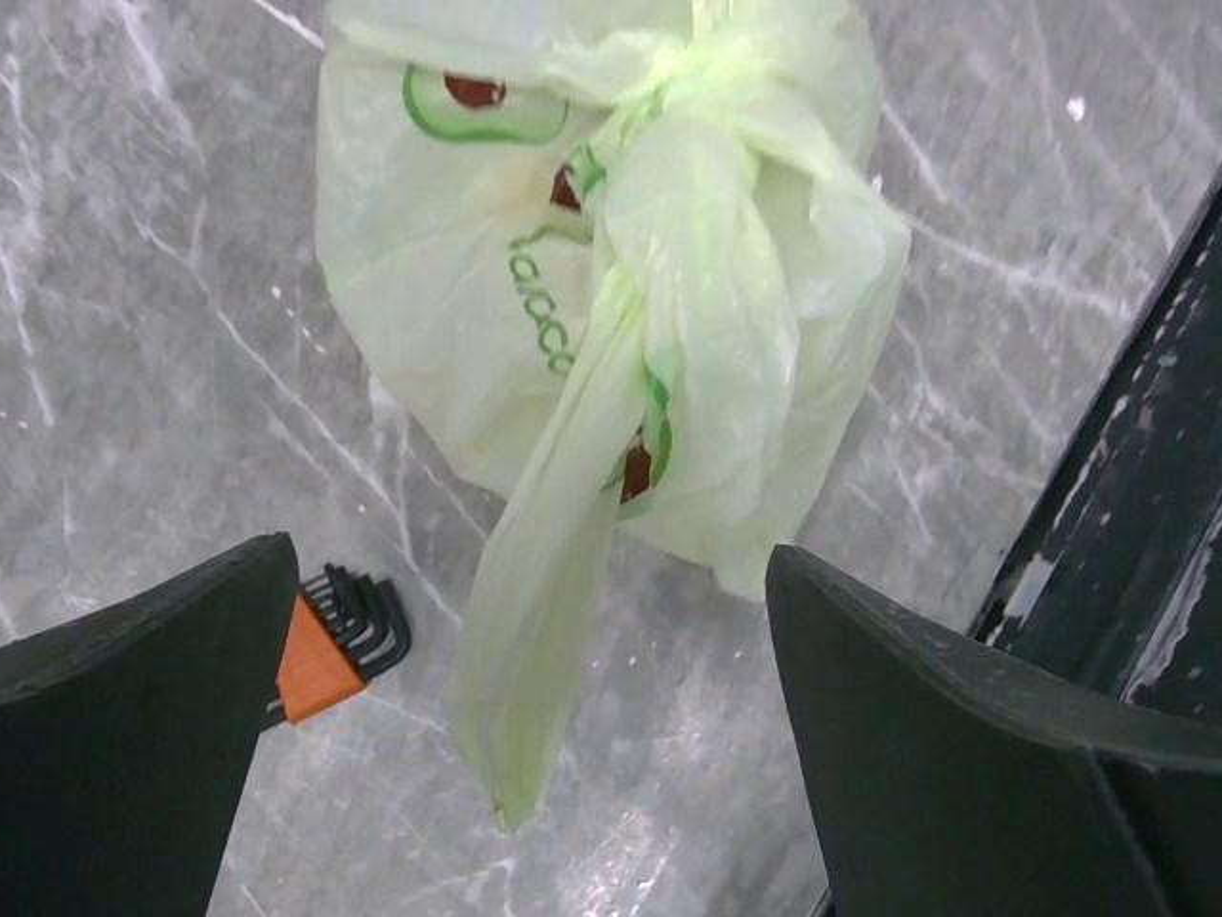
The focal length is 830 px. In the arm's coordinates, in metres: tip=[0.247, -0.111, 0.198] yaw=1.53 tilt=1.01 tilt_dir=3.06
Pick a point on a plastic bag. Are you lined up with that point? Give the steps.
Plastic bag: at (613, 239)
Going straight down, the gripper lands at: (522, 561)
Error right in the picture ≈ 0.022 m
Error up in the picture ≈ 0.084 m
Picture right, in the arm's axes = (cos(yaw), sin(yaw)) = (cos(1.53), sin(1.53)) = (0.041, 0.999)
Picture up, in the arm's axes = (-sin(yaw), cos(yaw)) = (-0.999, 0.041)
Move = error right × picture right + error up × picture up = 0.022 × (0.041, 0.999) + 0.084 × (-0.999, 0.041) = (-0.083, 0.025) m
Goal = tip + move = (0.247, -0.111) + (-0.083, 0.025) = (0.164, -0.086) m
Length of the move = √((-0.083)² + 0.025²) = 0.087 m
Lined up (within 0.02 m)? 0.087 ≥ 0.02, so no
